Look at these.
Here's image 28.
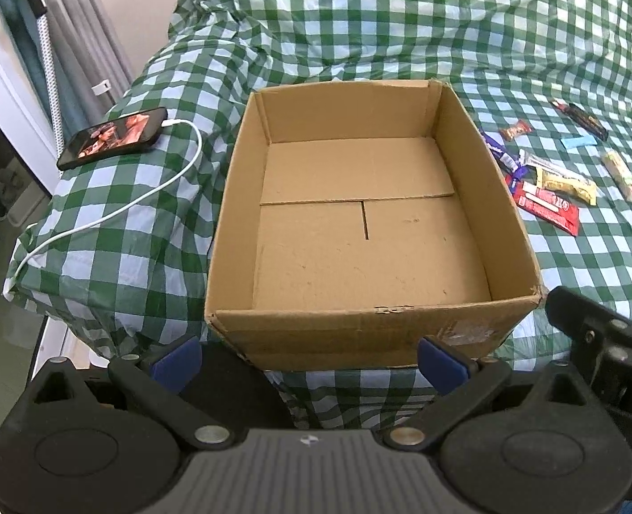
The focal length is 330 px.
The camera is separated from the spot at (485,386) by 0.077 m.
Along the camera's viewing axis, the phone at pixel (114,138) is 0.343 m out.
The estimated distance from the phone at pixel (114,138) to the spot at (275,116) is 0.239 m.
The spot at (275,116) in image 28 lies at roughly 0.469 m from the camera.
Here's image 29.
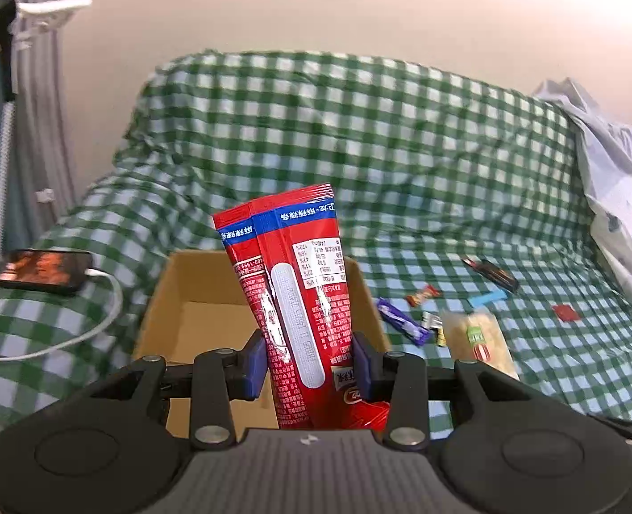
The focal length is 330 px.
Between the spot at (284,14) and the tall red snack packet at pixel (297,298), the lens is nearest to the tall red snack packet at pixel (297,298).
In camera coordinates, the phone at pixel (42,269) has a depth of 0.332 m.
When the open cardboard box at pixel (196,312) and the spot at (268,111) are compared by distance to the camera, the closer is the open cardboard box at pixel (196,312).
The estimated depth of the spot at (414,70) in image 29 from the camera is 0.693 m.
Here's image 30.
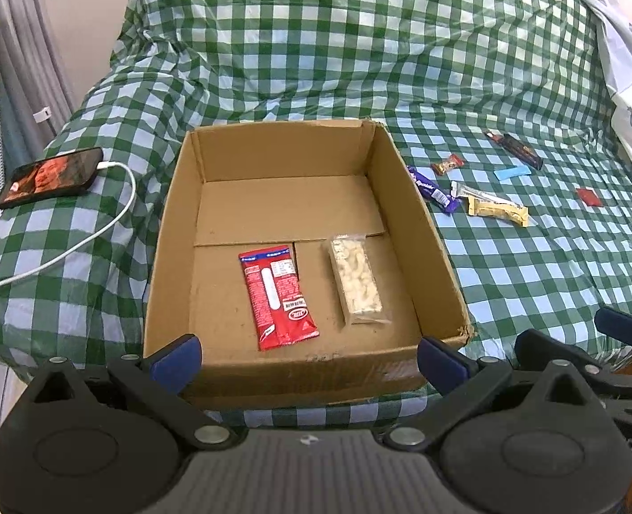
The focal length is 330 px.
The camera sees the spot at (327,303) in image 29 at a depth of 0.133 m.
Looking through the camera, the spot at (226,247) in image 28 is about 0.306 m away.
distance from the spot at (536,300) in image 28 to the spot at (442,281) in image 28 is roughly 0.132 m
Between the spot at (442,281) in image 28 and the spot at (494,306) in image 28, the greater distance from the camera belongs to the spot at (442,281) in image 28.
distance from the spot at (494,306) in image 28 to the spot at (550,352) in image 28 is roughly 0.181 m
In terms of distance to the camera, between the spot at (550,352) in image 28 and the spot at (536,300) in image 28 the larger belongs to the spot at (550,352) in image 28.
